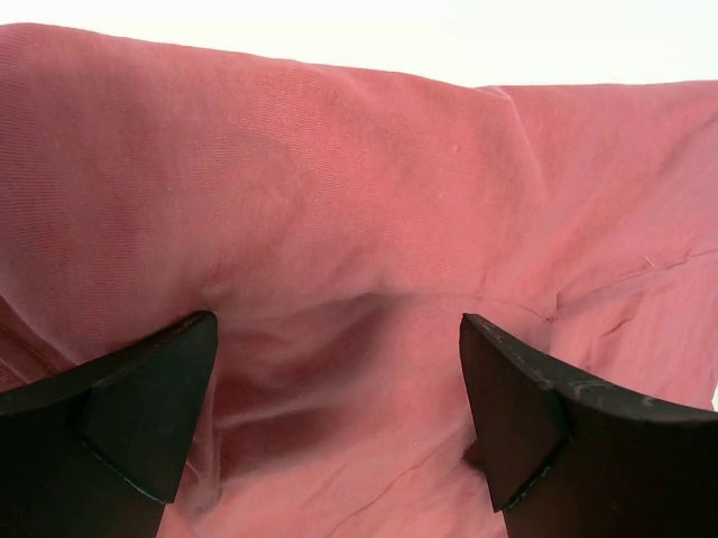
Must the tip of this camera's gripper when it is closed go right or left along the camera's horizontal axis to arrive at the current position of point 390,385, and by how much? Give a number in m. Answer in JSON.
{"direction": "right", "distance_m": 0.023}

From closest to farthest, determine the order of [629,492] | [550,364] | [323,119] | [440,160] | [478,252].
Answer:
[629,492] < [550,364] < [323,119] < [440,160] < [478,252]

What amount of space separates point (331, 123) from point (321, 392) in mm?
105

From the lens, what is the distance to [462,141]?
168mm

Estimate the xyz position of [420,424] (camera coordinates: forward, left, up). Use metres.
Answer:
(0.217, -0.034, -0.075)

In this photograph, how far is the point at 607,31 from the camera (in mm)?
211

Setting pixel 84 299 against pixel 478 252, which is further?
pixel 478 252

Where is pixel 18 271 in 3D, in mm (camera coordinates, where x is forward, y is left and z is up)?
(104, 79, 0)

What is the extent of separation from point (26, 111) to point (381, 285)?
120mm

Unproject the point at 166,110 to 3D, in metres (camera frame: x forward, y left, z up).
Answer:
(0.112, 0.047, 0.042)

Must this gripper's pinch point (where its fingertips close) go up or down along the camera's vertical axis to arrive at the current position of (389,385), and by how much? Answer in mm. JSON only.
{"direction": "down", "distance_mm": 33}

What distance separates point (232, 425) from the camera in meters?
0.164

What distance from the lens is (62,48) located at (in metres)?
0.098

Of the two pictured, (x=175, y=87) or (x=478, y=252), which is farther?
(x=478, y=252)

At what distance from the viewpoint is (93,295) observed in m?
0.113

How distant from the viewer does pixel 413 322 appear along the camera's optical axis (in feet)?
0.623

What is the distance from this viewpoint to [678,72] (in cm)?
25.4

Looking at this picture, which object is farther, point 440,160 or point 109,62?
point 440,160

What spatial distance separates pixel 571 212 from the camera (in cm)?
22.6

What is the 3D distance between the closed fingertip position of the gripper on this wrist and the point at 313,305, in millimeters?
14

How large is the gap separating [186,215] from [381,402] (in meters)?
0.123

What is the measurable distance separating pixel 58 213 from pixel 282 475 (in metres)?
0.133

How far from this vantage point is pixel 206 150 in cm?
11.9

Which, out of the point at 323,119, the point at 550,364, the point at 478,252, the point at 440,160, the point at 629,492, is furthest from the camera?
the point at 478,252

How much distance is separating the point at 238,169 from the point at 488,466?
106mm

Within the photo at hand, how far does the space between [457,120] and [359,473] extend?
16.5 centimetres

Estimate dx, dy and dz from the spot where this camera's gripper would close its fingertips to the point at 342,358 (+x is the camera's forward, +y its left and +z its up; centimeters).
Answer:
(3.0, -0.2, -1.8)
